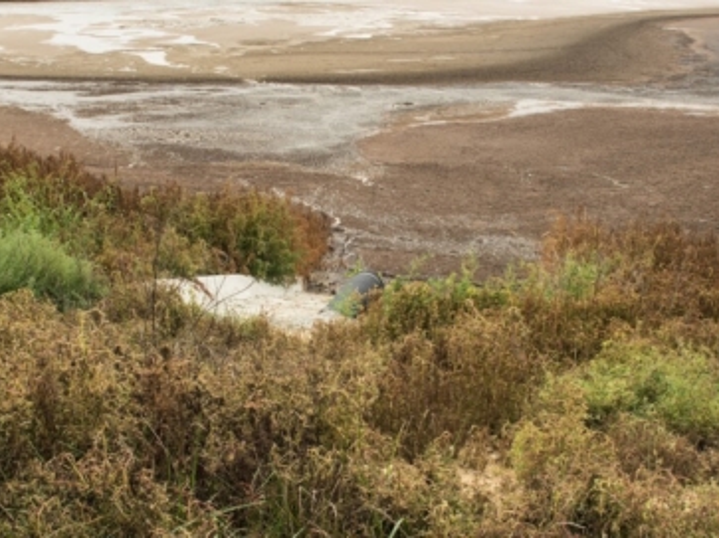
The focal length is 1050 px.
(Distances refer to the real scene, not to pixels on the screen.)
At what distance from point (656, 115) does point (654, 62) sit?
6.12 metres

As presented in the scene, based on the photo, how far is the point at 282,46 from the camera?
75.5ft

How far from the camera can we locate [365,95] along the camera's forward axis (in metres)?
17.2

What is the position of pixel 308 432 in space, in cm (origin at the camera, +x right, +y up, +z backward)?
(-20, -62, -401)

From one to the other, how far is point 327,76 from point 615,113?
555 centimetres

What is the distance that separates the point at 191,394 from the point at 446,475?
102cm

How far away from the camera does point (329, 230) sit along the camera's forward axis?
1012 centimetres

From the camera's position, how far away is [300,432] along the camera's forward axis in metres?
3.90

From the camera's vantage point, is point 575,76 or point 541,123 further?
point 575,76

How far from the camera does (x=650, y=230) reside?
9.10 m

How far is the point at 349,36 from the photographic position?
24.7 metres

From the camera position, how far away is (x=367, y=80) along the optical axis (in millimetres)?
18805

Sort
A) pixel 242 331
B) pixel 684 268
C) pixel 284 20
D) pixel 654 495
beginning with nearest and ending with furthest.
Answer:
pixel 654 495 → pixel 242 331 → pixel 684 268 → pixel 284 20

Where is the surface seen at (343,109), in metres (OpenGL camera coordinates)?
(-0.25, 2.43, -16.00)

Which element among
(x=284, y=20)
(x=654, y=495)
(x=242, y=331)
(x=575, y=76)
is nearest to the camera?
(x=654, y=495)

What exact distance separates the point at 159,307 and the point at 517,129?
9891 millimetres

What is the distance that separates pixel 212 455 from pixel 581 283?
4.19 m

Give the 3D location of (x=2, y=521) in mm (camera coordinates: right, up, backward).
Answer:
(-1175, -833, -3411)

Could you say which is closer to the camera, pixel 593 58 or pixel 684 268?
pixel 684 268

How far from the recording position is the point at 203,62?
2088cm

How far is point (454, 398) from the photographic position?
4.86m

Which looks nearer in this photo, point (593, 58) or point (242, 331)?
point (242, 331)

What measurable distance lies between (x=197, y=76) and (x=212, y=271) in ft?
37.9
